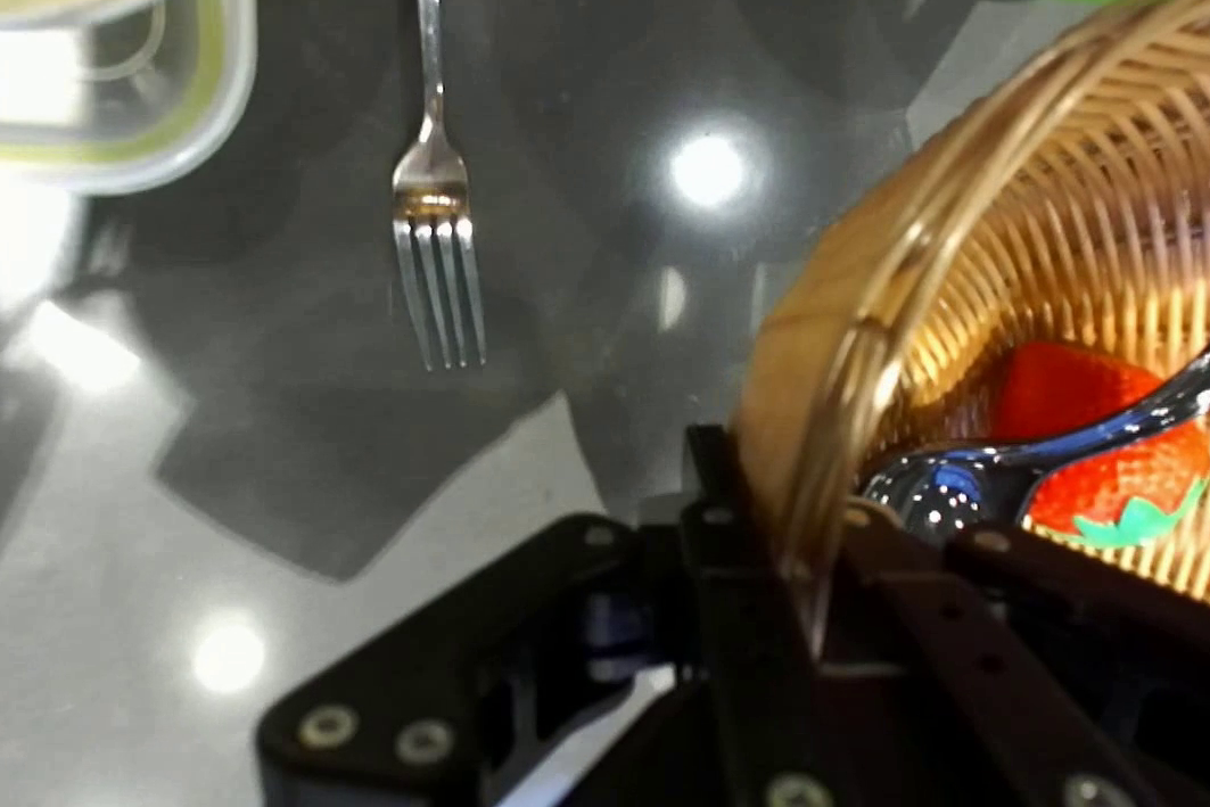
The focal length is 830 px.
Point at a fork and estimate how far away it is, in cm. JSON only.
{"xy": [430, 164], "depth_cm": 26.1}
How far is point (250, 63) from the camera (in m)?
0.231
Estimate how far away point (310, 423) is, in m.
0.272
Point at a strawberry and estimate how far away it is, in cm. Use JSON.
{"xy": [1127, 477], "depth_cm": 18.2}
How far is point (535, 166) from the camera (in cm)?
27.9
